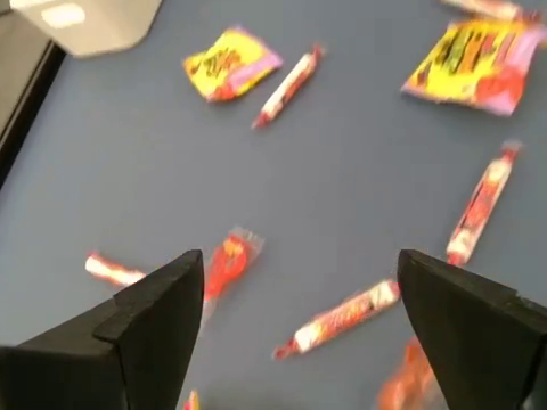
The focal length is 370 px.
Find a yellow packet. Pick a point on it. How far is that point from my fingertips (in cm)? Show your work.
Where the fingertips would meet: pixel (301, 273), depth: about 11.0 cm
Yellow packet: pixel (225, 70), depth: about 33.9 cm
Ahead = object depth - fingertip depth = 33.9 - 11.0 = 22.9 cm
Right of the fingertips: about -4.9 cm
Down from the fingertips: about -14.6 cm
Distance = sqrt(ahead^2 + right^2 + down^2) = sqrt(22.9^2 + (-4.9)^2 + (-14.6)^2) = 27.6 cm
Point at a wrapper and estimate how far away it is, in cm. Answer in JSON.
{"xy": [471, 73], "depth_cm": 23.9}
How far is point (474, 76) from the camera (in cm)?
23.7
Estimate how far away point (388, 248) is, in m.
0.226
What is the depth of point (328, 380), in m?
0.206
